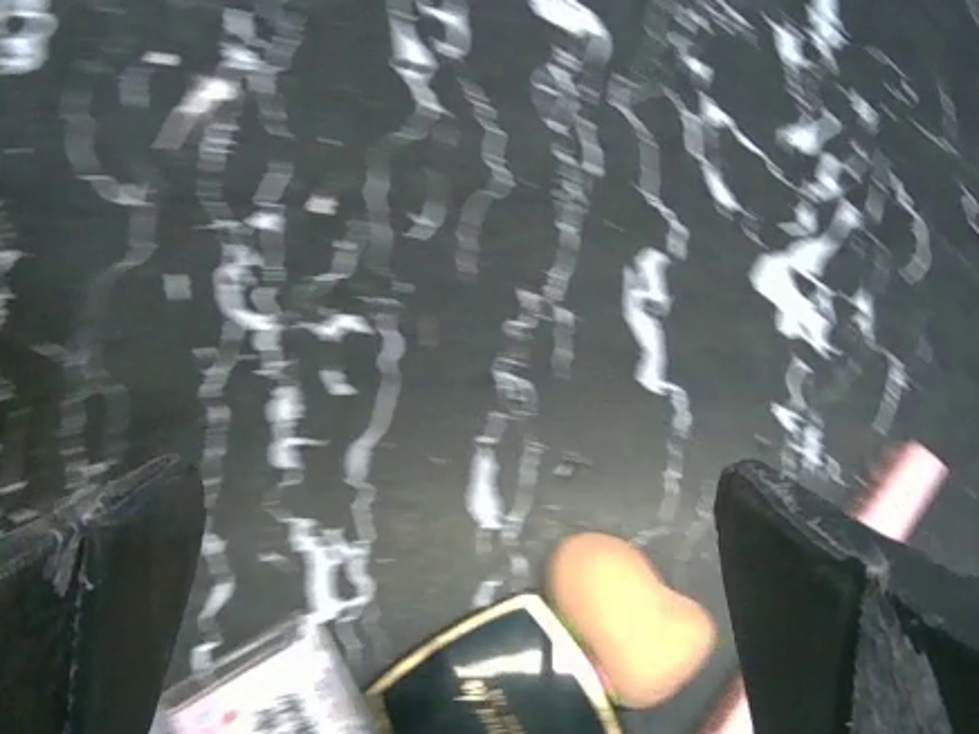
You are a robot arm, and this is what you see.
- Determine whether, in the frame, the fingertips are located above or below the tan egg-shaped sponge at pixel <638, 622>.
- above
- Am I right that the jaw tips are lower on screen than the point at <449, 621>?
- no
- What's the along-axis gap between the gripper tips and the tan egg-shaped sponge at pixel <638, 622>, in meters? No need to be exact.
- around 0.05 m
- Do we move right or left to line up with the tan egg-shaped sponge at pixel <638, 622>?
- right
